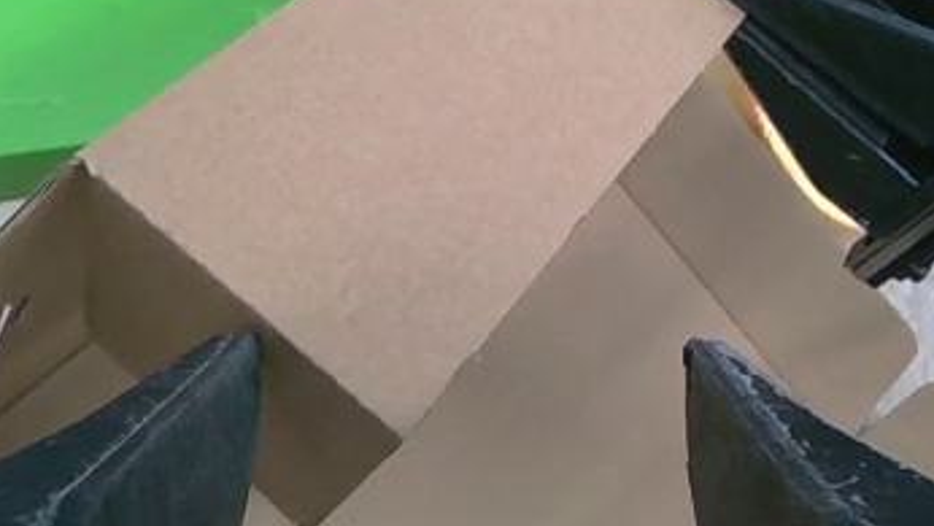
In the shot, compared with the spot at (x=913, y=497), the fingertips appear higher.
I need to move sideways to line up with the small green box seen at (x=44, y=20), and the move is 5 in to the left.
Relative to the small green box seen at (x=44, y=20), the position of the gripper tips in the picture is lower.
